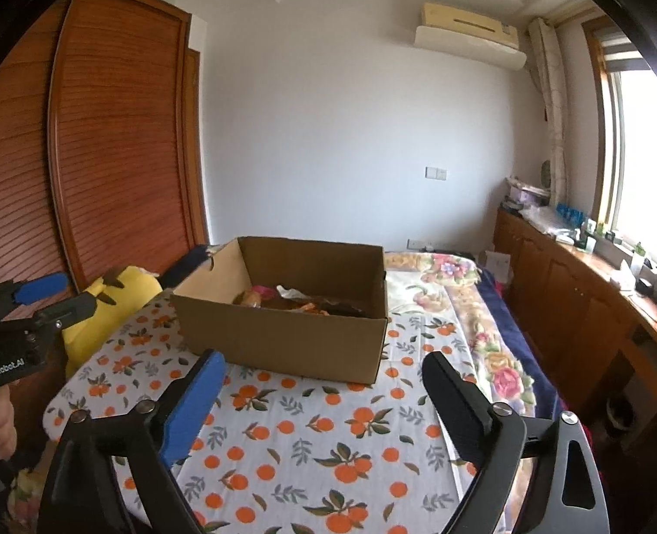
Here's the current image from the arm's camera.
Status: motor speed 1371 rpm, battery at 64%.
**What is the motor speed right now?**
1371 rpm

**So how far away from us is the bed @ (461, 294) in this picture, in cm? Just the number.**
106.1

**How far does pixel (207, 235) lie from the point of view of this shot, in cm? Just the number.**
228.4

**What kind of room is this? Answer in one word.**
Bedroom

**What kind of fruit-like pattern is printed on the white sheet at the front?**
Orange fruits with leaves

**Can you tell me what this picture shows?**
Black gripper jaws with blue pads reach toward a bed with patterned covers, where an open carton holding a few items sits near a yellow plush-looking object, with wooden furniture on both sides.

**Report the depth value at pixel (119, 304). I need it in cm. Just the number.**
58.3

